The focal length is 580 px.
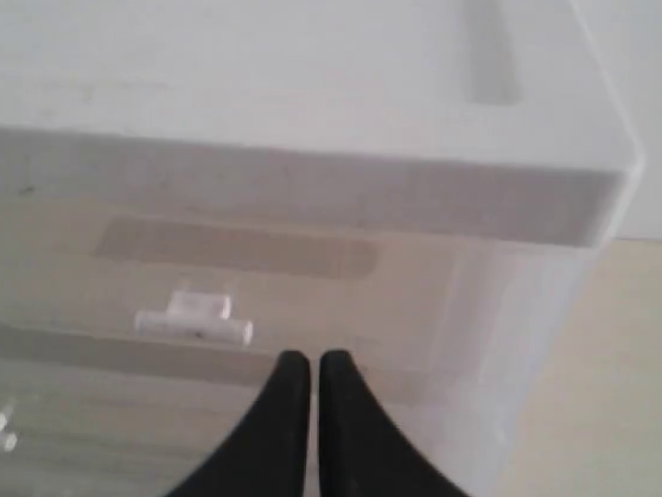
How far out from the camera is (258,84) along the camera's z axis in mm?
124

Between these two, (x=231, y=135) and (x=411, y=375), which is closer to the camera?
(x=231, y=135)

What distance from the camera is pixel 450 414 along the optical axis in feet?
0.595

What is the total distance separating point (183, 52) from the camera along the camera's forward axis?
0.136 m

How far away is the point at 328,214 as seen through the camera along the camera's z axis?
4.43 inches

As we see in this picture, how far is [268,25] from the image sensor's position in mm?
148

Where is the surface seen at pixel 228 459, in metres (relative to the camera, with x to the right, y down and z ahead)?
(-0.013, 0.027, 0.077)

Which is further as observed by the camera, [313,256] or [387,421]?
[313,256]

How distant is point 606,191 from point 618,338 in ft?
1.003

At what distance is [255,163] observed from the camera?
10.7 cm

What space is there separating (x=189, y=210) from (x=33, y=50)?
6.0 centimetres

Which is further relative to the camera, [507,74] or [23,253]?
[23,253]

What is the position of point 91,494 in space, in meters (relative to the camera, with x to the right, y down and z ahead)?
(-0.096, 0.099, 0.238)

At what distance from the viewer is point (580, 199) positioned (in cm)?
10.4

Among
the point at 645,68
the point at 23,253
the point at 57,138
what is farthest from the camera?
the point at 645,68

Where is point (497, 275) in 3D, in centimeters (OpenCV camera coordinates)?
(3.8, 0.6, 13.3)

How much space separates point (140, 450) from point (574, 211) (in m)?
0.186

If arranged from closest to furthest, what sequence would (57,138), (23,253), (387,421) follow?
1. (387,421)
2. (57,138)
3. (23,253)

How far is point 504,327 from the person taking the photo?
0.152m

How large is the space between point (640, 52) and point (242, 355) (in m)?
0.294

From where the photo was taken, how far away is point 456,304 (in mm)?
150

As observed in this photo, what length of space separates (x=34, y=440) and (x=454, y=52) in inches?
7.87

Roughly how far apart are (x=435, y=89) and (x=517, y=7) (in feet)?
0.155
